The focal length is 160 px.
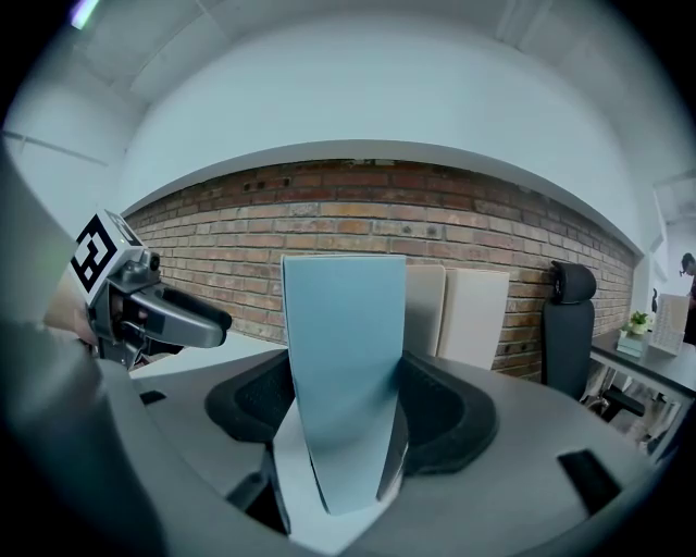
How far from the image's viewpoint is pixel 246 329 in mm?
602

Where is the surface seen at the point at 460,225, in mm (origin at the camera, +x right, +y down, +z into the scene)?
(385, -165, 489)

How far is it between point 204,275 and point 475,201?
1.172 meters

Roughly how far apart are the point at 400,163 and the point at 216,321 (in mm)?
664

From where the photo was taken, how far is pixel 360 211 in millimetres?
533

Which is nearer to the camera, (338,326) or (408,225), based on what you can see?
(338,326)

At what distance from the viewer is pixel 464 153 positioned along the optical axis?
14.27 inches

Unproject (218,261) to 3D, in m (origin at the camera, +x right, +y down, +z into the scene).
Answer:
(-0.576, -0.053, 0.616)

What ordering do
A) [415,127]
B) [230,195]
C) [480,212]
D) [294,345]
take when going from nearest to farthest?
1. [294,345]
2. [415,127]
3. [480,212]
4. [230,195]

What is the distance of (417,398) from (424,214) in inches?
21.98

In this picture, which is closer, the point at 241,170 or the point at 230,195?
the point at 241,170

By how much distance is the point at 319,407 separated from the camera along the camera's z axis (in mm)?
74

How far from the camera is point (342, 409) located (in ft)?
0.246

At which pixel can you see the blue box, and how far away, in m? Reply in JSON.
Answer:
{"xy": [342, 358], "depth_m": 0.072}

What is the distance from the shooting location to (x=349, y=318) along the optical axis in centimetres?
7.1

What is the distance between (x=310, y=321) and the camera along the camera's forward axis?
0.069 metres

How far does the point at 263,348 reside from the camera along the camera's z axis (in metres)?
0.540

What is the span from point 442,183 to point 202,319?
27.47 inches

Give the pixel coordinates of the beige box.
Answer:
(458, 317)
